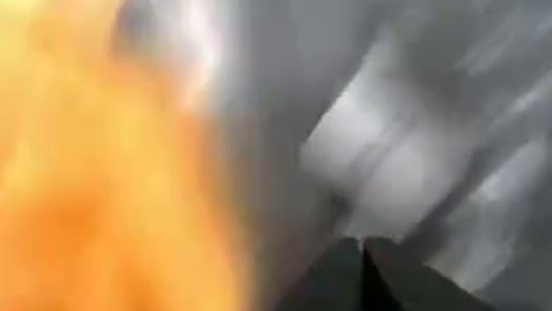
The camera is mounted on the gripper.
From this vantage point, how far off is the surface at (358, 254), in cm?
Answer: 9.6 centimetres or so.
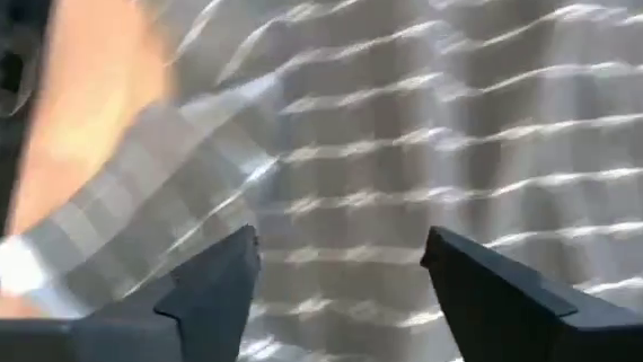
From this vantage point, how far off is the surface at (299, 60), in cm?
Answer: 22.8 centimetres or so.
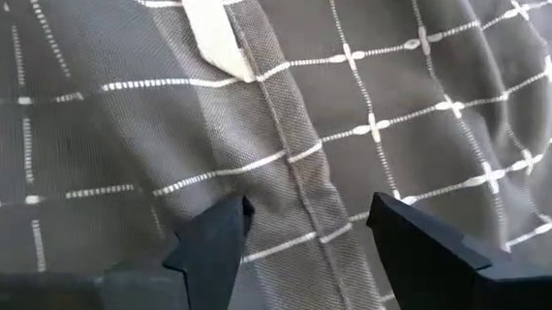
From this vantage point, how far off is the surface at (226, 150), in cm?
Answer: 12.0 centimetres or so.
